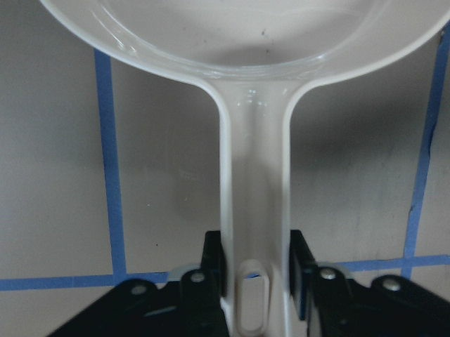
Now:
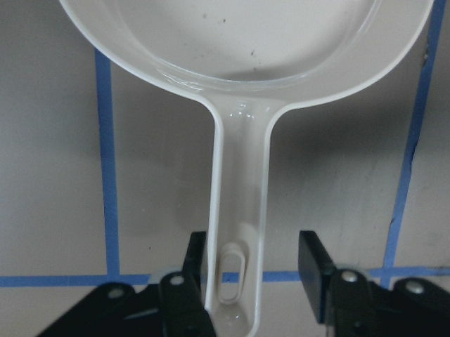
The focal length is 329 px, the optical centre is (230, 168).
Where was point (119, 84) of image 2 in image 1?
[119, 73]
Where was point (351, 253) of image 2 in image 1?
[369, 244]
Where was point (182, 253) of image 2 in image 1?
[191, 249]
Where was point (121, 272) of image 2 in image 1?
[127, 271]
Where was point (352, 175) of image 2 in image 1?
[368, 162]
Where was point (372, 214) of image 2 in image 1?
[390, 202]
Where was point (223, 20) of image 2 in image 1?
out of view
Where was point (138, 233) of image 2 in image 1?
[144, 230]
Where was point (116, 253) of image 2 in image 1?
[122, 251]
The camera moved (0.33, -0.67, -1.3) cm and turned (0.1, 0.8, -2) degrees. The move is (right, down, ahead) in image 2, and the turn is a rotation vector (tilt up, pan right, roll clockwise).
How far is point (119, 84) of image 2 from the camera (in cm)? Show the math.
In image 1: (119, 73)
Lens distortion: small
With the camera's turn undone = (119, 73) rotated by (-0.1, -0.8, 2) degrees = (117, 69)
Shift in y = 69 - 84 = -15 px
Pixels from centre = 69 - 168 = -99 px
Depth = (focal length × move down - pixels from centre × move ahead) / shift = (329 × (-0.67) - (-99) × (-1.3)) / (-15) = (-220.43 - 128.7) / (-15) = -349.13 / (-15) = 23.3 cm
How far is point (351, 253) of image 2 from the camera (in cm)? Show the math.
In image 1: (369, 244)
Lens distortion: small
With the camera's turn undone = (369, 244) rotated by (-0.1, -0.8, 2) degrees = (361, 249)
Shift in x = 361 - 351 = 10 px
Pixels from centre = 361 - 230 = 131 px
Depth = (focal length × move right - pixels from centre × move ahead) / shift = (329 × 0.33 - 131 × (-1.3)) / 10 = (108.57 - (-170.3)) / 10 = 278.87 / 10 = 27.9 cm
